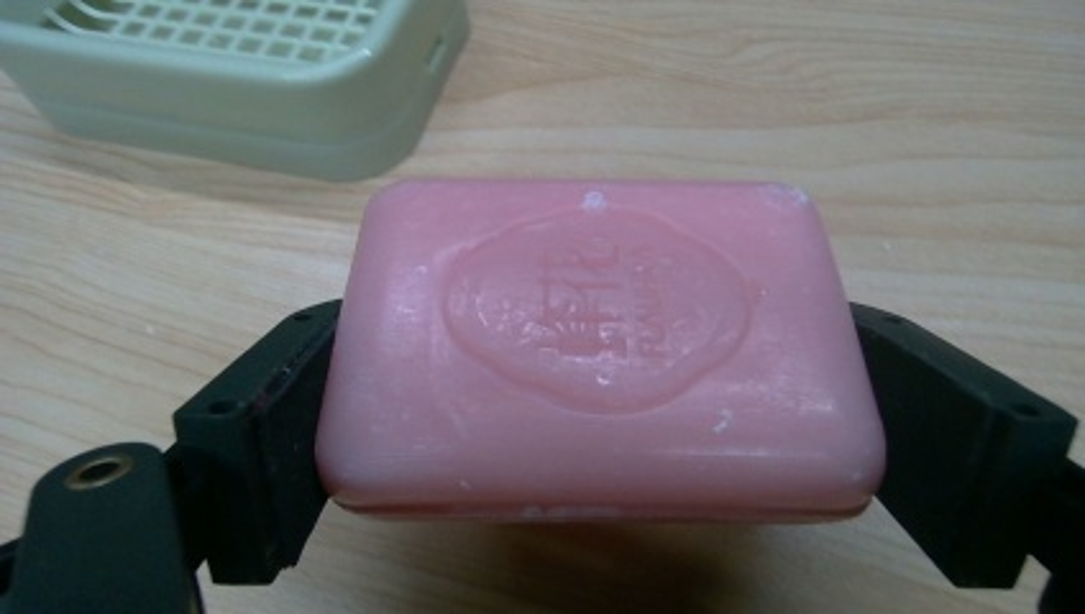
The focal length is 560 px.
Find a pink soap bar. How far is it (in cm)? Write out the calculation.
Pixel: (597, 359)
Endpoints: (337, 348), (859, 352)
Size in the image = √((859 − 337)² + (352 − 348)²) = 522 px
True size ≈ 7.2 cm
Depth = focal length × true size ÷ size in the image = 560 × 7.2 ÷ 522 = 7.7 cm
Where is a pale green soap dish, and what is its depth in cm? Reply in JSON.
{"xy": [287, 85], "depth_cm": 13.4}
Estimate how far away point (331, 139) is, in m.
0.146
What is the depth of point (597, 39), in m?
0.183
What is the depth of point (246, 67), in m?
0.133
